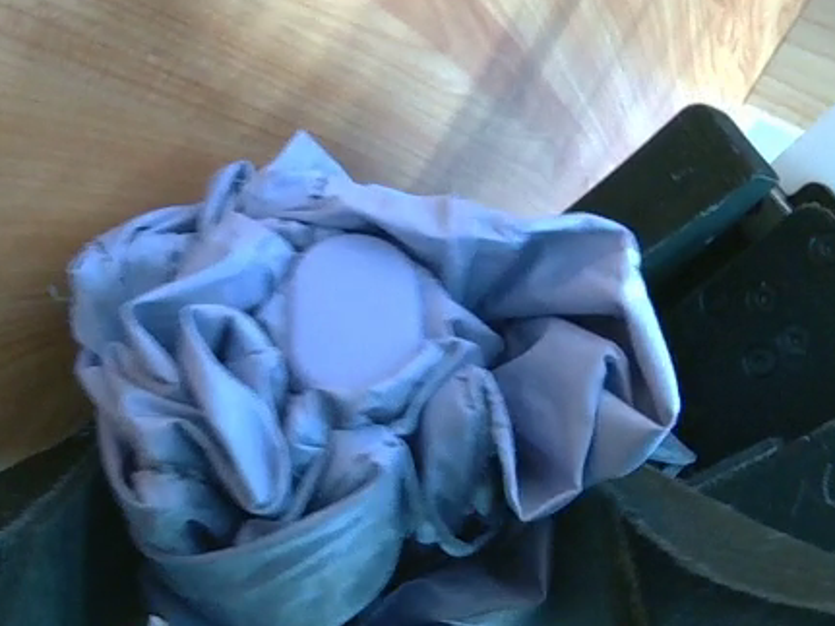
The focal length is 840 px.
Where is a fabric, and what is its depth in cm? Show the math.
Location: (374, 373)
Endpoints: (100, 444), (674, 380)
Apparent span = √((674 - 100)² + (444 - 380)²) = 578 px
Real span ≈ 6.8 cm
Distance = focal length × real span / apparent span = 840 × 6.8 / 578 = 9.9 cm
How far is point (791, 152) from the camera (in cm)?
18.1
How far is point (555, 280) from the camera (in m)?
0.104
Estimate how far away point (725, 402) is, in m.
0.162
